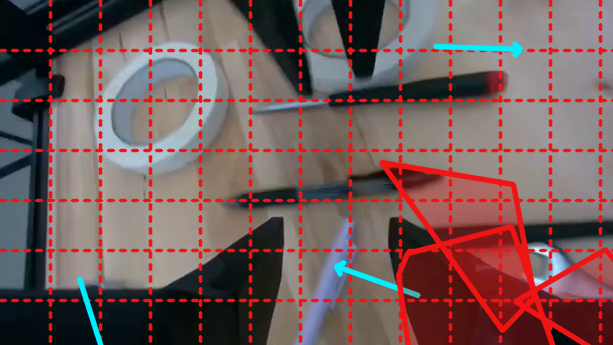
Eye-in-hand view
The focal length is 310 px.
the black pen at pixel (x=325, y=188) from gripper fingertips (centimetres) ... 8.9
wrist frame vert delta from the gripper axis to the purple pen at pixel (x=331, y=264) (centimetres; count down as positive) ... +5.7
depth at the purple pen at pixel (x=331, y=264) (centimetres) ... 18.1
